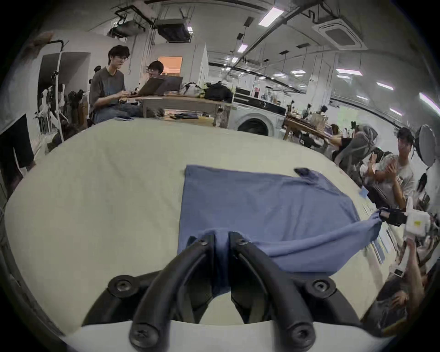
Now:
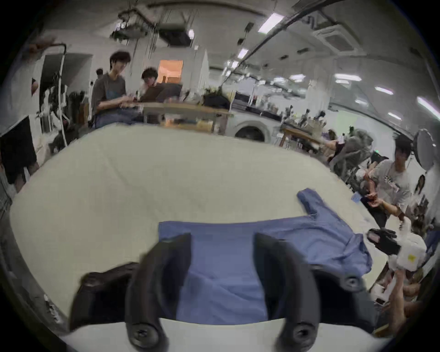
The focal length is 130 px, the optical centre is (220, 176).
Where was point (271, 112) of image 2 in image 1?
[275, 104]
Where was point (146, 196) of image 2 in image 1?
[144, 192]
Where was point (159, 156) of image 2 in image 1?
[159, 148]
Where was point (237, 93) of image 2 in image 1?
[238, 89]
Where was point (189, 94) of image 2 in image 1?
[190, 88]
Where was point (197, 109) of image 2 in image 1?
[198, 101]
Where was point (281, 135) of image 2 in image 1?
[283, 130]
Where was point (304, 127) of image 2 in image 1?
[308, 121]
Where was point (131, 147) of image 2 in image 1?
[129, 141]
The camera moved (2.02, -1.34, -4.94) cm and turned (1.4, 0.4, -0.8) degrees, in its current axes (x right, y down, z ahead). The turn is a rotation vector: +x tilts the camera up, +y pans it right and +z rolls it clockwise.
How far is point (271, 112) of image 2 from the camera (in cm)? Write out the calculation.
In image 1: (275, 104)
Lens distortion: too large to triangulate
Estimated depth: about 120.5 cm
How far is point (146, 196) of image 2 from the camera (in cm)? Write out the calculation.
In image 1: (144, 192)
Lens distortion: too large to triangulate
Estimated depth: about 32.3 cm
